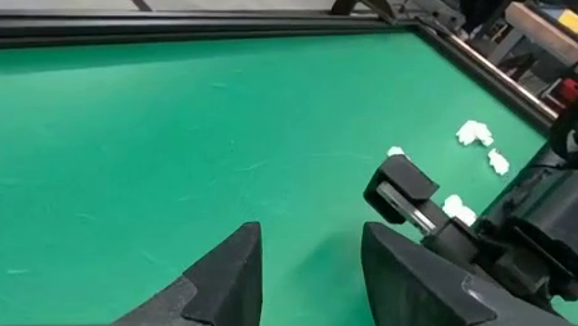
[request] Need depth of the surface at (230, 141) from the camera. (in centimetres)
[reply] Looks like 30.9 centimetres.
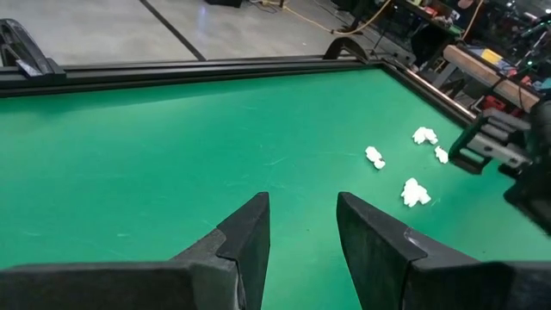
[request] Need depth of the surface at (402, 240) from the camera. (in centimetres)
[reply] Looks like 6.7 centimetres.
